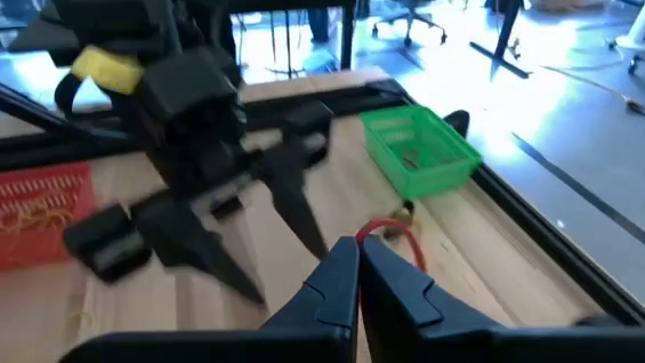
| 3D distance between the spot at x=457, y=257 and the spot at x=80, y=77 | 386 mm |
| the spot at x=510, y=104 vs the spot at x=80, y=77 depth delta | 2290 mm |
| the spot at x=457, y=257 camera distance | 417 mm |
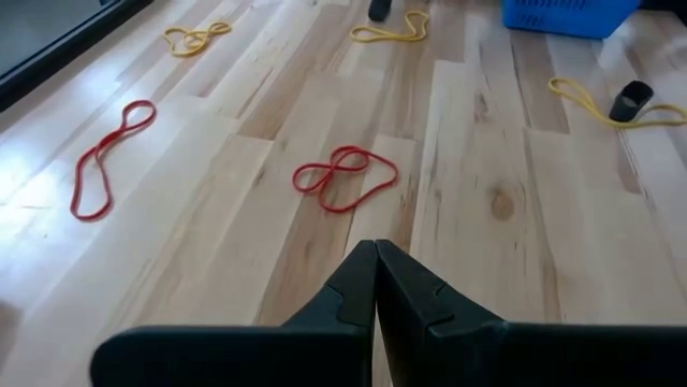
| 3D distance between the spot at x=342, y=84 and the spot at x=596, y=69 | 287 mm |
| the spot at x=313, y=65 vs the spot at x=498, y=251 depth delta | 149 mm |
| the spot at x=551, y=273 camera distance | 232 mm |
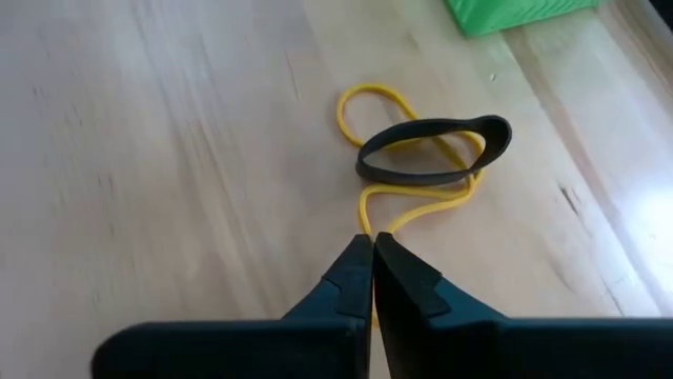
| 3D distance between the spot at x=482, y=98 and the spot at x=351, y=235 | 87 mm |
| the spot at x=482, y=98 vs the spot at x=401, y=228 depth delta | 22 mm |
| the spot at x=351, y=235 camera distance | 129 mm |
